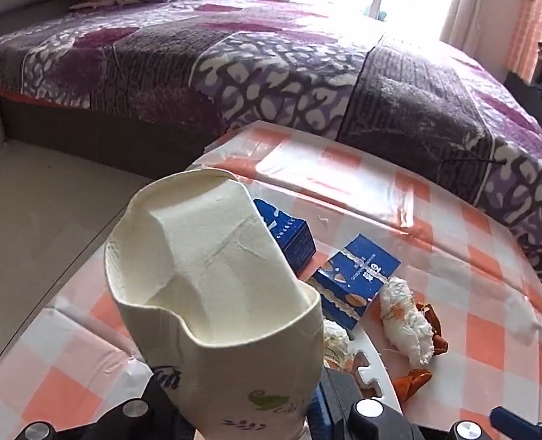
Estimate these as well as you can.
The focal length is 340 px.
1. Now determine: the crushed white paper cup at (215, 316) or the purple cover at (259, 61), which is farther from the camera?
It's the purple cover.
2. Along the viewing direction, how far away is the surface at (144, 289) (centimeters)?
Depth: 6.7 cm.
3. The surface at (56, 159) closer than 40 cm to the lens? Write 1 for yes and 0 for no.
0
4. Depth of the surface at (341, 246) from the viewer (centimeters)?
I'd say 34.7 cm.
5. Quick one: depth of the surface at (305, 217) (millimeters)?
It's about 369 mm away.
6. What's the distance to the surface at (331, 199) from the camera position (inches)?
About 15.4 in from the camera.
